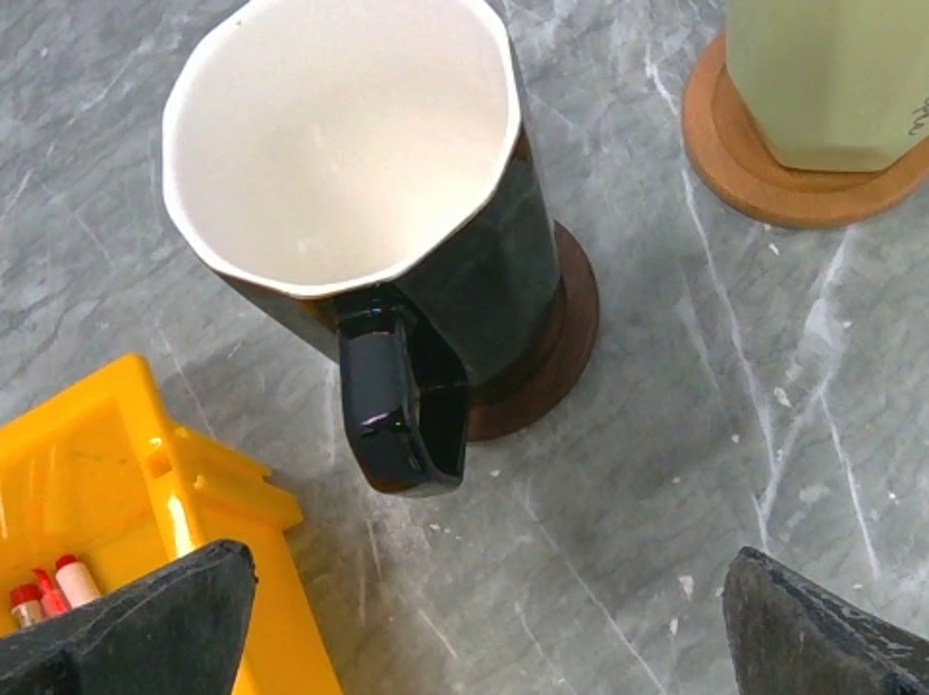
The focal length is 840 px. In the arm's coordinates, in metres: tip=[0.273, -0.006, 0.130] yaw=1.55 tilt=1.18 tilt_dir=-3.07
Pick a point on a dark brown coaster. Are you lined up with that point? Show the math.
Dark brown coaster: pixel (528, 390)
Going straight down, the gripper lands at: (577, 620)
Error right in the picture ≈ -0.015 m
Error up in the picture ≈ 0.073 m
Picture right, in the arm's axes = (cos(yaw), sin(yaw)) = (cos(1.55), sin(1.55)) = (0.021, 1.000)
Picture up, in the arm's axes = (-sin(yaw), cos(yaw)) = (-1.000, 0.021)
Move = error right × picture right + error up × picture up = -0.015 × (0.021, 1.000) + 0.073 × (-1.000, 0.021) = (-0.073, -0.013) m
Goal = tip + move = (0.273, -0.006) + (-0.073, -0.013) = (0.200, -0.019) m
Length of the move = √((-0.073)² + (-0.013)²) = 0.074 m
Lined up (within 0.02 m)? 0.074 ≥ 0.02, so no
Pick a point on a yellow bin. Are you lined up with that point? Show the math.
Yellow bin: pixel (89, 481)
Going straight down, the gripper lands at: (577, 620)
Error right in the picture ≈ -0.144 m
Error up in the picture ≈ 0.037 m
Picture right, in the arm's axes = (cos(yaw), sin(yaw)) = (cos(1.55), sin(1.55)) = (0.021, 1.000)
Picture up, in the arm's axes = (-sin(yaw), cos(yaw)) = (-1.000, 0.021)
Move = error right × picture right + error up × picture up = -0.144 × (0.021, 1.000) + 0.037 × (-1.000, 0.021) = (-0.040, -0.143) m
Goal = tip + move = (0.273, -0.006) + (-0.040, -0.143) = (0.233, -0.149) m
Length of the move = √((-0.040)² + (-0.143)²) = 0.148 m
Lined up (within 0.02 m)? 0.148 ≥ 0.02, so no
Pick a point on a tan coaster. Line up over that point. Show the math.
Tan coaster: pixel (788, 197)
Going straight down, the gripper lands at: (577, 620)
Error right in the picture ≈ 0.073 m
Error up in the picture ≈ 0.136 m
Picture right, in the arm's axes = (cos(yaw), sin(yaw)) = (cos(1.55), sin(1.55)) = (0.021, 1.000)
Picture up, in the arm's axes = (-sin(yaw), cos(yaw)) = (-1.000, 0.021)
Move = error right × picture right + error up × picture up = 0.073 × (0.021, 1.000) + 0.136 × (-1.000, 0.021) = (-0.134, 0.076) m
Goal = tip + move = (0.273, -0.006) + (-0.134, 0.076) = (0.139, 0.070) m
Length of the move = √((-0.134)² + 0.076²) = 0.154 m
Lined up before the move (within 0.02 m)? 0.154 ≥ 0.02, so no
